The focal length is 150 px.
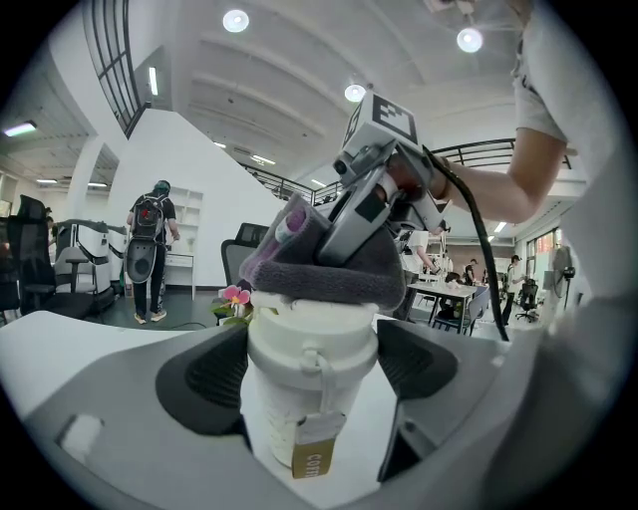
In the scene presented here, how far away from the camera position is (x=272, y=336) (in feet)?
0.21

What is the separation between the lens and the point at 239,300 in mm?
257

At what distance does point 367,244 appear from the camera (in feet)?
0.42

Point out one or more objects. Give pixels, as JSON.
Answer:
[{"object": "cloth", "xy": [324, 280]}, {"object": "person", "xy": [157, 278]}, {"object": "small paper tag", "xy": [312, 456]}]

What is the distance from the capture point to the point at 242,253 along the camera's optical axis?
1.02 metres

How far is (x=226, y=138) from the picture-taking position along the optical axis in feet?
17.45

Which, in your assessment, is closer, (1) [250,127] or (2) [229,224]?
(2) [229,224]

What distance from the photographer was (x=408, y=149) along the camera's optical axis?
0.359 feet

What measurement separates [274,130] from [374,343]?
758.8 centimetres

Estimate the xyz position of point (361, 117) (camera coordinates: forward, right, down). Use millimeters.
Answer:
(116, 46, -135)

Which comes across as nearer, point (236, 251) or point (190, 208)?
point (236, 251)

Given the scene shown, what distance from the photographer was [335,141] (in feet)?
17.80

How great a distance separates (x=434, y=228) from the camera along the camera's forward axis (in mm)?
150

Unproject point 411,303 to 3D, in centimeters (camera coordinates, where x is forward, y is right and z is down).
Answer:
(142.7, 104.8, 56.2)

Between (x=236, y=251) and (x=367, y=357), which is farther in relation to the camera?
(x=236, y=251)

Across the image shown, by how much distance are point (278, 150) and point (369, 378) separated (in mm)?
8305

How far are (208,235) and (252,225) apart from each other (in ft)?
6.90

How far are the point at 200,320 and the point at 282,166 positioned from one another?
820.7 centimetres
